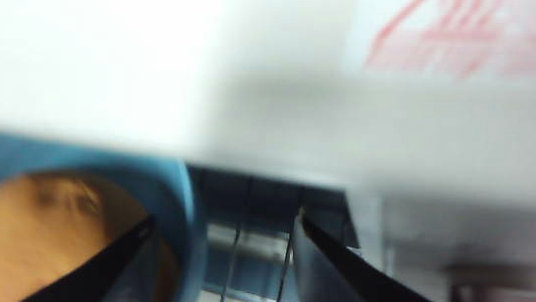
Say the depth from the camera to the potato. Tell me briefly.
Looks like 14.8 centimeters.

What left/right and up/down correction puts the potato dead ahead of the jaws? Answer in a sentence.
I'd say 6.3 centimeters to the left and 1.0 centimeters down.

